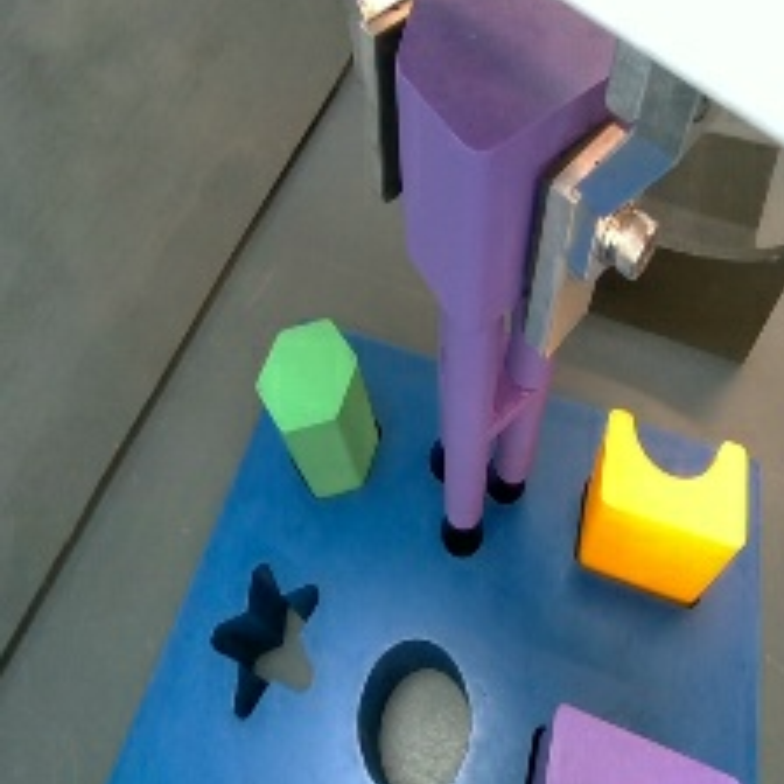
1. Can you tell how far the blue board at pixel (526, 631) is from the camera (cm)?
21.9 centimeters
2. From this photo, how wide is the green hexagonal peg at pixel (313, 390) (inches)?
1.3 inches
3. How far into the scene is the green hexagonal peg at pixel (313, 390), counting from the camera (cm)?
21.4 centimeters
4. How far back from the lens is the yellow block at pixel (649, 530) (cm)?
18.8 centimeters
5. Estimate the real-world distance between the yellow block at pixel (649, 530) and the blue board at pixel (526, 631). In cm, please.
6.1 centimeters
